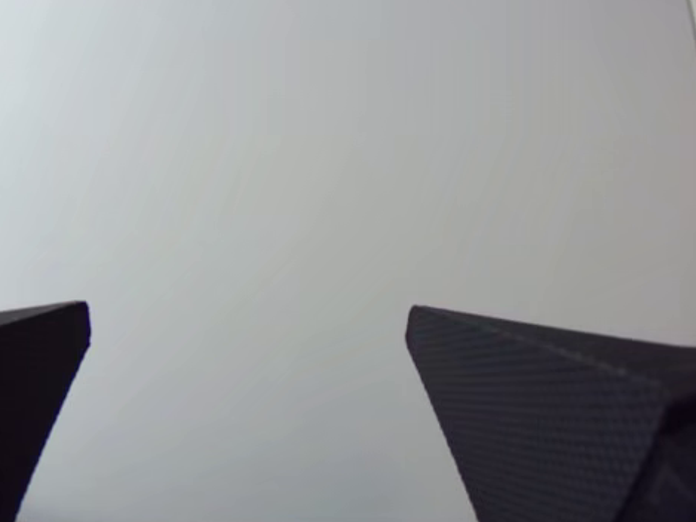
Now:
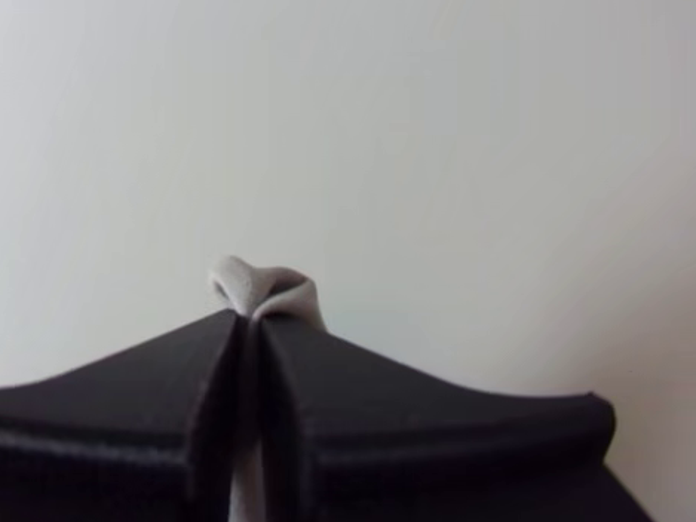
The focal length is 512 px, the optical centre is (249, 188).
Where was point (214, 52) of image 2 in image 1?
[153, 38]
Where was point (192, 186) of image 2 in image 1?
[126, 116]
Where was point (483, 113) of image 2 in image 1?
[313, 82]
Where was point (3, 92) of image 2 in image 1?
[22, 53]
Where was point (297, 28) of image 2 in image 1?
[203, 27]
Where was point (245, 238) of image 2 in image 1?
[153, 151]
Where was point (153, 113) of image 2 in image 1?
[111, 71]
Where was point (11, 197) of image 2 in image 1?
[12, 119]
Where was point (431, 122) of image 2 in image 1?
[278, 85]
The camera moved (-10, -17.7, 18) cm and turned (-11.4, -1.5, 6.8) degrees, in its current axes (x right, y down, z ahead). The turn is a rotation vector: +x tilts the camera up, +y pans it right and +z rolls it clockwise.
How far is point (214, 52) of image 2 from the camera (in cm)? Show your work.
Match in image 1: (153, 38)
Lens distortion: too large to triangulate
Estimated depth ≈ 35.3 cm
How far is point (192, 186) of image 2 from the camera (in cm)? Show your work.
Match in image 1: (126, 116)
Lens distortion: small
Without the rotation = (126, 116) rotated by (11.4, 1.5, -6.8) degrees = (121, 24)
Parallax in y = 24 − 186 = -162 px
Pixels from centre = 24 − 188 = -164 px
Depth = (focal length × move down − pixels from centre × move ahead) ÷ parallax = (512 × (-17.7) − (-164) × 18) ÷ (-162) = (-9062.4 − (-2952)) ÷ (-162) = -6110.4 ÷ (-162) = 37.7 cm
